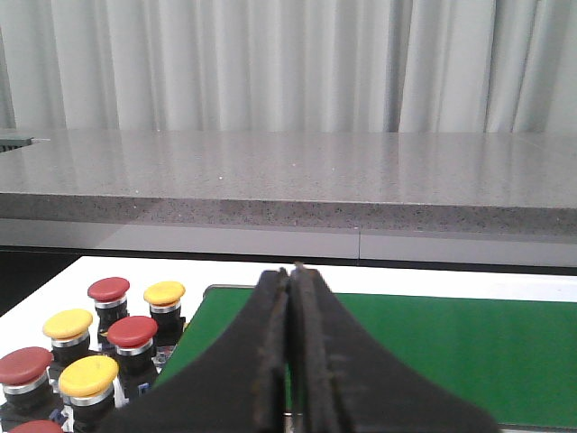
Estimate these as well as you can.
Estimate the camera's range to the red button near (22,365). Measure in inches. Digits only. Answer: 12.5
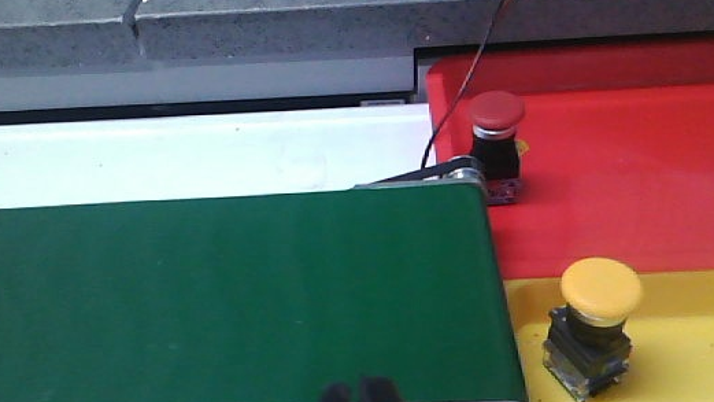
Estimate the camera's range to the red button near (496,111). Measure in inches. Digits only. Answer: 17.1
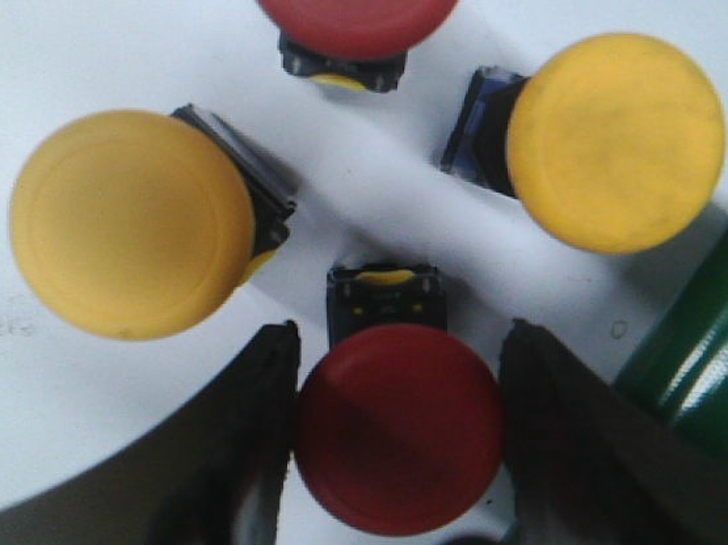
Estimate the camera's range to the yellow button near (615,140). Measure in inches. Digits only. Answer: 4.3
